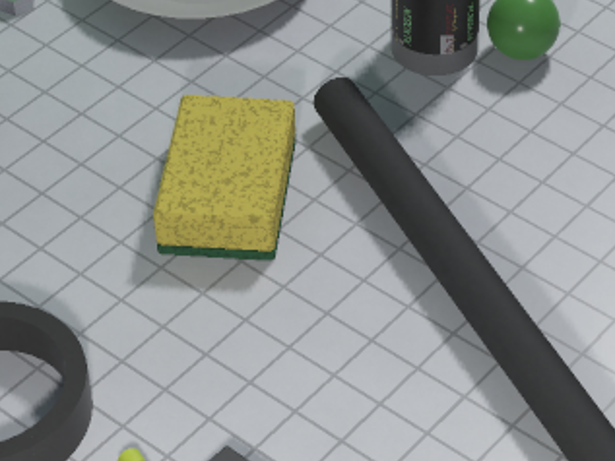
(1) Does the spot at 330,6 appear closer to the camera than the hammer located at 534,368 in this picture? Answer in JSON.
Solution: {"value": false}
(2) Range to the sponge located at 226,179 (centimetres)? Answer in JSON.
Solution: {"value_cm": 95.0}
(3) How far from the camera would you say the spot at 569,163 is (centimetres)? Answer in JSON.
Solution: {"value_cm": 99.1}
(4) Give the 3D distance separating the hammer located at 534,368 and the sponge located at 226,179. I need it in centimetres. Answer in JSON.
Solution: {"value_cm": 18.8}
(5) Depth reading at the spot at 88,376 (centimetres)? Answer in JSON.
Solution: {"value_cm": 87.8}
(6) Need depth of the spot at 177,214 from the camera. I need it in centimetres. Answer in JSON.
Solution: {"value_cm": 93.5}
(7) Camera distance of the spot at 540,367 (centimetres)? Answer in JSON.
Solution: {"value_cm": 86.3}
(8) what is distance of the spot at 400,425 to the camera
I need it in centimetres. Answer in JSON.
Solution: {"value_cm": 87.4}
